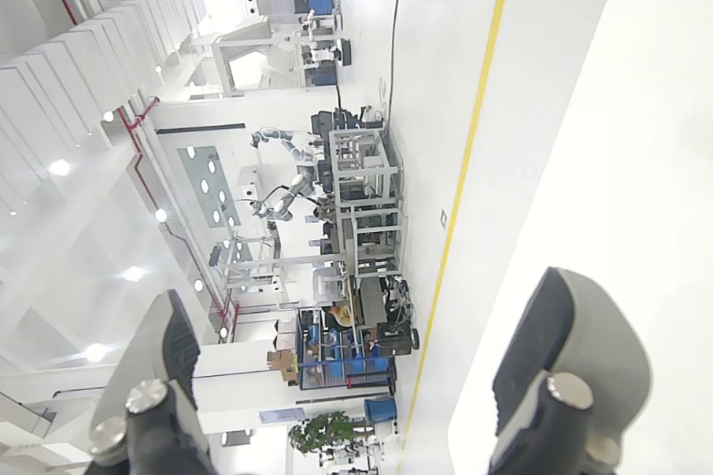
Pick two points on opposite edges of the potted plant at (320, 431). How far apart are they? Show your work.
Actual span ≈ 110.9 cm
Endpoints: (290, 442), (353, 421)
Span in pixels = √((353 − 290)² + (442 − 421)²) = 66 px
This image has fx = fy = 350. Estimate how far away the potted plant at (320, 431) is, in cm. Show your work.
Depth = focal length × actual span ÷ span in pixels = 350 × 110.9 ÷ 66 = 588.1 cm
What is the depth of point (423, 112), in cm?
304.1
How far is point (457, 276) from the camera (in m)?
2.620
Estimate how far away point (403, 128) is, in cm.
376.3
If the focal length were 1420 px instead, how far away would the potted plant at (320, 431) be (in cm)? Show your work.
Depth = focal length × actual span ÷ span in pixels = 1420 × 110.9 ÷ 66 = 2386.0 cm
